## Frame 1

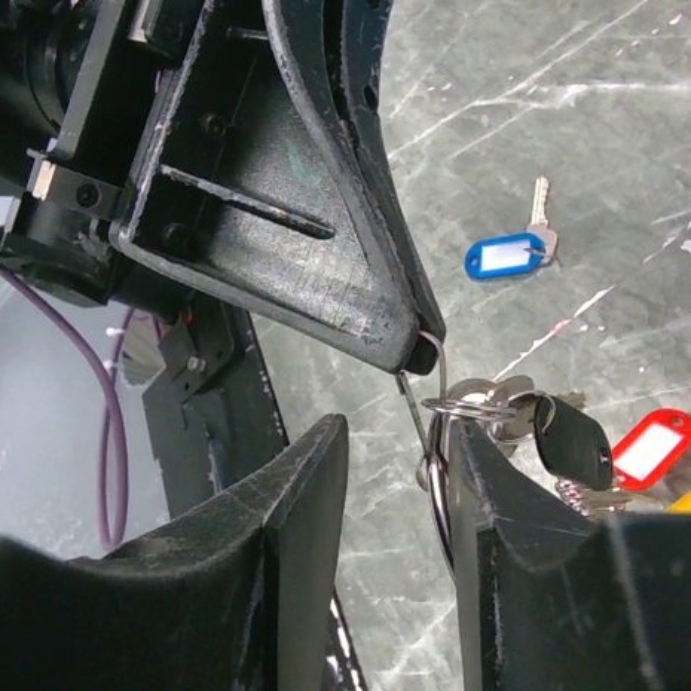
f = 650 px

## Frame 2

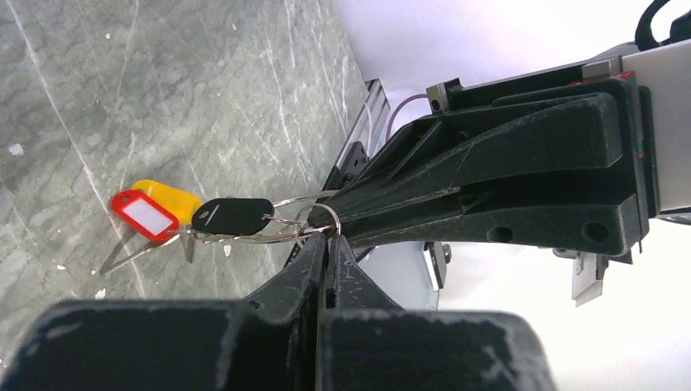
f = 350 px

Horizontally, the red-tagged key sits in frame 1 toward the right.
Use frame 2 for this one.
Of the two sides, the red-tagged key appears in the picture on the left.
